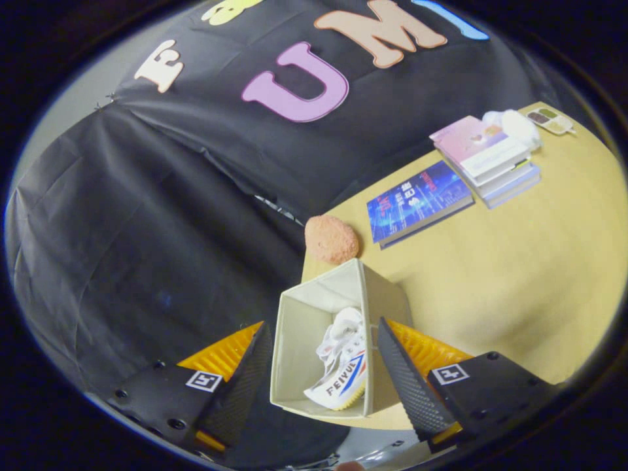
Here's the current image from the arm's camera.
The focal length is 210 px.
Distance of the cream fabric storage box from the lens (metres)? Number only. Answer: 0.388
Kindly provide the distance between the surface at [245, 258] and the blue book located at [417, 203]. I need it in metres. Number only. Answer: 0.584
